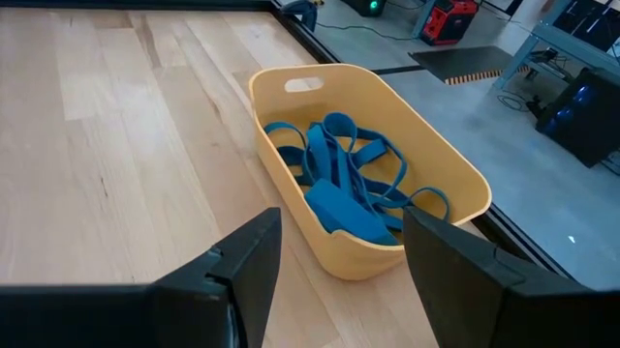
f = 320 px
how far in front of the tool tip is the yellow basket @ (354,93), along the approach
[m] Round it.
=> 0.26 m
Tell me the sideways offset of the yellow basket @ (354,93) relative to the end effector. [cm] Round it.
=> right: 4 cm
